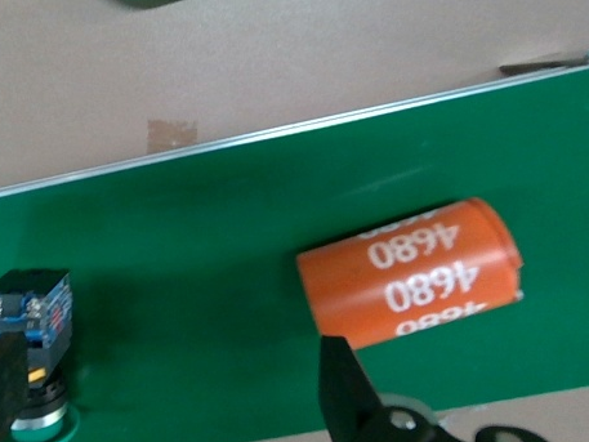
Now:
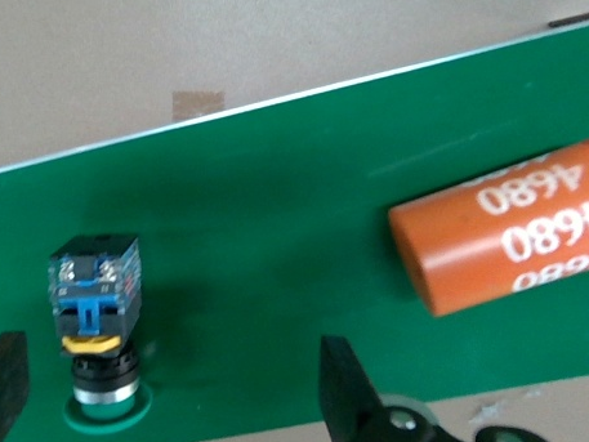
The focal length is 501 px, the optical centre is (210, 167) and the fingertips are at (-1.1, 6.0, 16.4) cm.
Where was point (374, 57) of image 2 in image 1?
[339, 93]
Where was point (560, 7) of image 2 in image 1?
[510, 52]
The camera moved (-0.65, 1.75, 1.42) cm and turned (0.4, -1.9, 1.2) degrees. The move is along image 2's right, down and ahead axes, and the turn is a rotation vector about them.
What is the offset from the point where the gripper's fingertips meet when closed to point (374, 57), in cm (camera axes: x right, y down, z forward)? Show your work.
In image 1: (339, 93)
Lens distortion: small
Corrected for the turn = (339, 93) rotated by (-0.4, 1.9, -1.2) degrees = (355, 93)
Shift in y = 93 − 57 = 36 px
Pixels from centre = 93 − 167 = -74 px
Depth = (focal length × move down − pixels from centre × move ahead) ÷ shift = (501 × 1.75 − (-74) × 1.42) ÷ 36 = (876.75 − (-105.08)) ÷ 36 = 981.83 ÷ 36 = 27.3 cm
Right of the camera = (x − centre x) × depth ÷ focal length = (374 − 210) × 27.3 ÷ 501 = 8.9 cm
Down from the camera = (y − centre y) × depth ÷ focal length = (57 − 167) × 27.3 ÷ 501 = -6.0 cm
Offset = (right, down, depth) − fingertips = (8.9, -6.0, 27.3) − (-1.1, 6.0, 16.4) = (10.0, -12.0, 10.9) cm
If I closed now, would that point be between the fingertips? no
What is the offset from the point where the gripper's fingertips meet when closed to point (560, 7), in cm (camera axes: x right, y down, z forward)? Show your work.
In image 1: (510, 52)
Lens distortion: small
Corrected for the turn = (510, 52) rotated by (-0.4, 1.9, -1.2) degrees = (530, 47)
Shift in y = 47 − 7 = 40 px
Pixels from centre = 47 − 167 = -120 px
Depth = (focal length × move down − pixels from centre × move ahead) ÷ shift = (501 × 1.75 − (-120) × 1.42) ÷ 40 = (876.75 − (-170.4)) ÷ 40 = 1047.15 ÷ 40 = 26.2 cm
Right of the camera ≈ 18.5 cm
Down from the camera ≈ -8.5 cm
Offset = (right, down, depth) − fingertips = (18.5, -8.5, 26.2) − (-1.1, 6.0, 16.4) = (19.6, -14.5, 9.8) cm
If I closed now, would that point be between the fingertips? no
